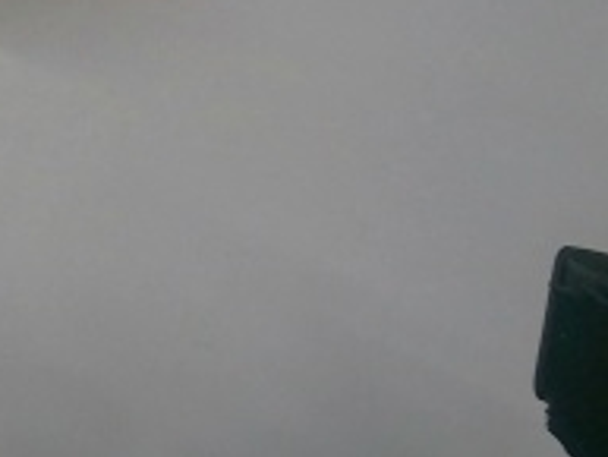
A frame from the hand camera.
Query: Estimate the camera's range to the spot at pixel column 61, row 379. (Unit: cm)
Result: The camera is 16 centimeters from the spot at pixel column 61, row 379.
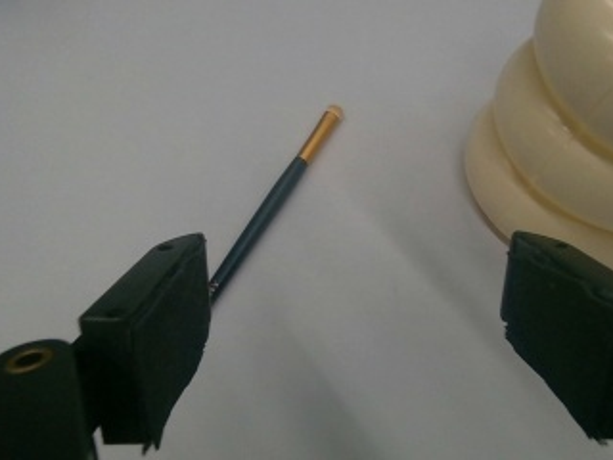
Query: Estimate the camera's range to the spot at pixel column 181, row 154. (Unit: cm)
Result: The camera is 20 centimeters from the spot at pixel column 181, row 154.
